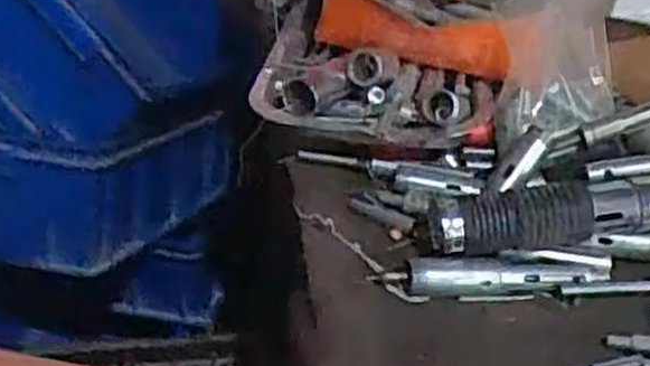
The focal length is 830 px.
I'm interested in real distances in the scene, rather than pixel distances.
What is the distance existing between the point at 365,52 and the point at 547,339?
0.243 m

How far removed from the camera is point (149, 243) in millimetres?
1005

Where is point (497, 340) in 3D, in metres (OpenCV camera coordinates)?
(0.114, 0.104, 0.541)

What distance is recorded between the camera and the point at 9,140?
883mm

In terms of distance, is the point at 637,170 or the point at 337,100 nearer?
the point at 637,170

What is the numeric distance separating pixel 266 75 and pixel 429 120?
145 mm

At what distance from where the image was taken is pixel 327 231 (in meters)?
0.570

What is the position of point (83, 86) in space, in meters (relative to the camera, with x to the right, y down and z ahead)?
(-0.249, -0.100, 0.872)

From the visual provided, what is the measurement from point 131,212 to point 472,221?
22.04 inches

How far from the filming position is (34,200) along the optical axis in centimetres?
91.5

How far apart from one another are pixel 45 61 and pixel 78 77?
4.7 cm

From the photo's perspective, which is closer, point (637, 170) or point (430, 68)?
point (637, 170)

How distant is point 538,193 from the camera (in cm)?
52.9

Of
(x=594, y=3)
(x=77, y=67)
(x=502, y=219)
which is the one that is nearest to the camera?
(x=502, y=219)

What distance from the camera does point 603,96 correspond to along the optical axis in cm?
64.8

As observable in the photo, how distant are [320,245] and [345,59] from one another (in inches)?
6.02

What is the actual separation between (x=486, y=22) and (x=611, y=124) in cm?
11.8

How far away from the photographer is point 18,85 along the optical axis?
35.61 inches

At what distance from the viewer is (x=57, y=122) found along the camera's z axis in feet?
2.907

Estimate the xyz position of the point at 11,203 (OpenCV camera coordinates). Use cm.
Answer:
(-33.7, 2.1, 92.2)

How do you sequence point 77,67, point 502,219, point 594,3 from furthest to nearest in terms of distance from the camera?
point 77,67 > point 594,3 > point 502,219

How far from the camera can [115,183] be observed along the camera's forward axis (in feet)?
3.166
